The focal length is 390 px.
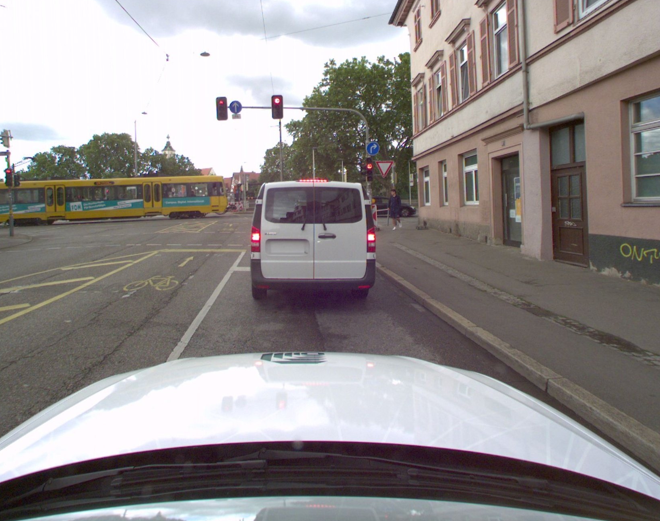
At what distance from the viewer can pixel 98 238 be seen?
1531 cm

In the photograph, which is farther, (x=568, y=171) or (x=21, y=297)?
(x=568, y=171)

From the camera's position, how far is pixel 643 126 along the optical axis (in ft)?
22.9

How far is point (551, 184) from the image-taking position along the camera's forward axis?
9461mm

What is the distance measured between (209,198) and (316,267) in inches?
1073

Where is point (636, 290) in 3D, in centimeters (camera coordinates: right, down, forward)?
(464, 38, 670)

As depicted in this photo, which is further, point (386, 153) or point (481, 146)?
point (386, 153)

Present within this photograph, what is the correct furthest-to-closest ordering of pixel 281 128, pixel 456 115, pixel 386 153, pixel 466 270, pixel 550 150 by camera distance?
pixel 386 153, pixel 281 128, pixel 456 115, pixel 550 150, pixel 466 270

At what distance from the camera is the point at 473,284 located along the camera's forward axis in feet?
24.2

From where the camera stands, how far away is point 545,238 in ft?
31.6

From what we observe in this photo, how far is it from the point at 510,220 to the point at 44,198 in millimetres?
32797

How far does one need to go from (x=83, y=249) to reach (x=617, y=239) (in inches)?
542

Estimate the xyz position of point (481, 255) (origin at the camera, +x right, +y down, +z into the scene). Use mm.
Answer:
(3709, -186, 10364)

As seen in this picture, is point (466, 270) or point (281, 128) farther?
point (281, 128)

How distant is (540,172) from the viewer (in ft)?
30.9

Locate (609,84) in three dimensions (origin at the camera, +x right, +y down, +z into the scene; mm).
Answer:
(4983, -3167, 7271)

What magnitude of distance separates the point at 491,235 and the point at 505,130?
10.1 feet

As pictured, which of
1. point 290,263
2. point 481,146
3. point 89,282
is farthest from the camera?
point 481,146

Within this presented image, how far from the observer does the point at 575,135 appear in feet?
28.3

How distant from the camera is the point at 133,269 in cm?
851

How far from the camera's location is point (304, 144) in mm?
42841

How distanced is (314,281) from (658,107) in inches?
248

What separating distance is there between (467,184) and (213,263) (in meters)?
9.49
